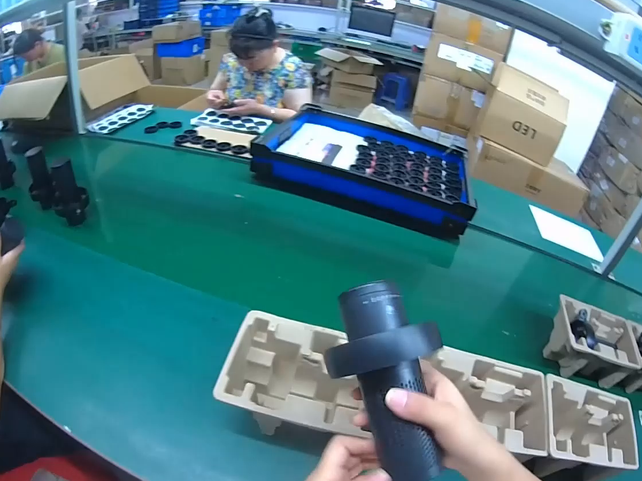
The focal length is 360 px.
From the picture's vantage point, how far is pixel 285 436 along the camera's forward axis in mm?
439

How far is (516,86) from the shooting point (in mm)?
1237

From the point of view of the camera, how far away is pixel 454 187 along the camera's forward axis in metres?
1.03

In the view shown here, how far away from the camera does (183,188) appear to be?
0.87 meters

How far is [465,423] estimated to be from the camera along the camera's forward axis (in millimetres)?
241

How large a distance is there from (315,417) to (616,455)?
476mm

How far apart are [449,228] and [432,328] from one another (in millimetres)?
656

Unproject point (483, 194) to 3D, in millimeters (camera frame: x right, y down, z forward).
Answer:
(571, -171, 1152)

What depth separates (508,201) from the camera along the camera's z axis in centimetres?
112.8

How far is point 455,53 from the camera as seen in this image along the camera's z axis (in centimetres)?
150.8

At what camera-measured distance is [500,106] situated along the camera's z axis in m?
1.28

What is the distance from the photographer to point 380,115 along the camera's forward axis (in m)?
1.71

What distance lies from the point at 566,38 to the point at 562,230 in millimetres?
691

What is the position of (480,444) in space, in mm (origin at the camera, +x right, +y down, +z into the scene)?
(135, 169, 240)

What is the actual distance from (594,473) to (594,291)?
38.49 inches

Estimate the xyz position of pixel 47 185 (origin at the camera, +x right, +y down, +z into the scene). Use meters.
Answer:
(-0.699, -0.160, 0.704)
